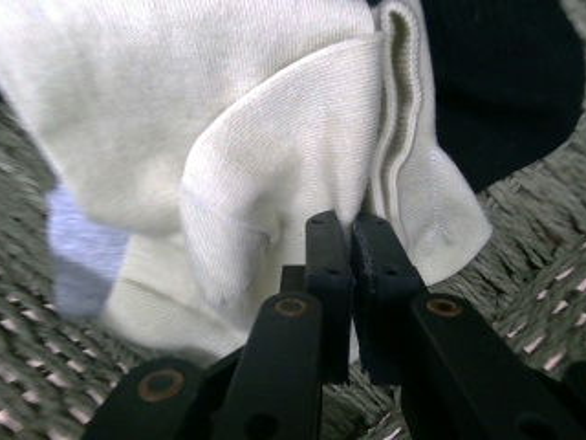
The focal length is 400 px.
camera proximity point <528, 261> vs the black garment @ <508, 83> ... black garment @ <508, 83>
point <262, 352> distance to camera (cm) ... 6.1
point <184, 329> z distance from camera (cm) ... 13.2
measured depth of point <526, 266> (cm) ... 14.6
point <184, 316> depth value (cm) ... 13.4
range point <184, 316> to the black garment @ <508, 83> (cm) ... 13.0
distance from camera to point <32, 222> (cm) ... 16.7
